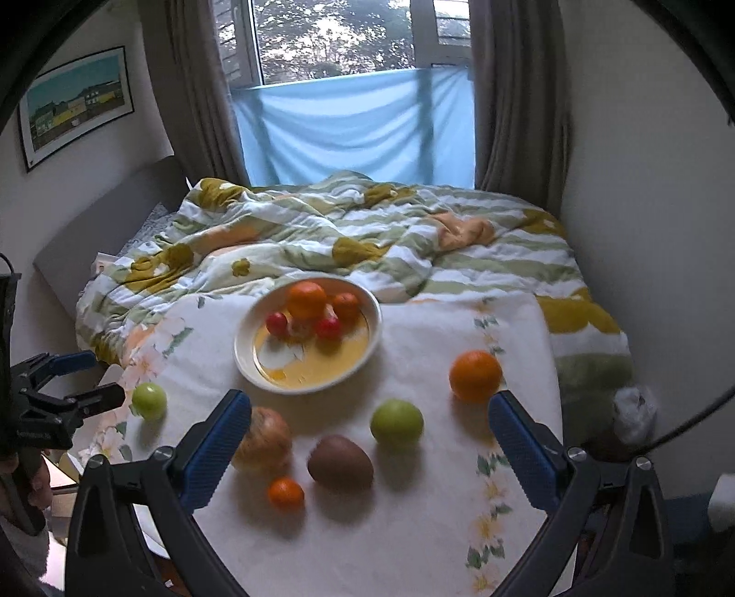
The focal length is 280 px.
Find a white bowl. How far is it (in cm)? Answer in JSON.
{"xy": [271, 301], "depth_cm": 41.0}
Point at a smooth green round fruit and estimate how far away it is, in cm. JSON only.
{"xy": [396, 424], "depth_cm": 24.1}
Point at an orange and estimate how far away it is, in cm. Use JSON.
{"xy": [476, 374], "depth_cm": 26.8}
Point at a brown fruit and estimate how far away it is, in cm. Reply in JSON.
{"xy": [338, 465], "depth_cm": 22.4}
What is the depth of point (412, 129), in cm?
122.3
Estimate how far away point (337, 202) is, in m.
1.073
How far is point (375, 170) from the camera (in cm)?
140.7
